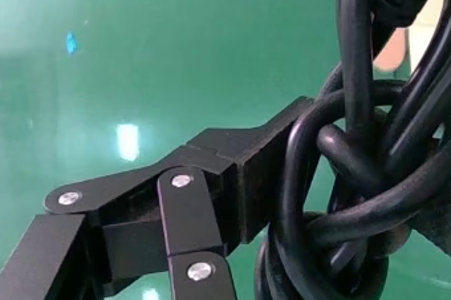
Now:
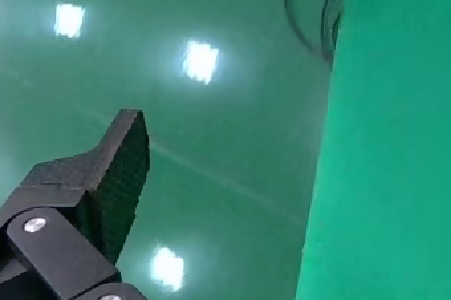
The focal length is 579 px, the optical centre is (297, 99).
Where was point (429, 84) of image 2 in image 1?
out of view
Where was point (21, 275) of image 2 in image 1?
on the gripper
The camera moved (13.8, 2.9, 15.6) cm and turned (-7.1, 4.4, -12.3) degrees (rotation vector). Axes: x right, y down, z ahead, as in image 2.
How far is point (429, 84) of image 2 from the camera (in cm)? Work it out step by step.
Match in image 1: out of view, so can't triangulate
Depth ≈ 26.9 cm
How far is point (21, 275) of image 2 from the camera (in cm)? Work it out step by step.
Match in image 1: it moves with the camera, so can't triangulate
Depth ≈ 10.0 cm
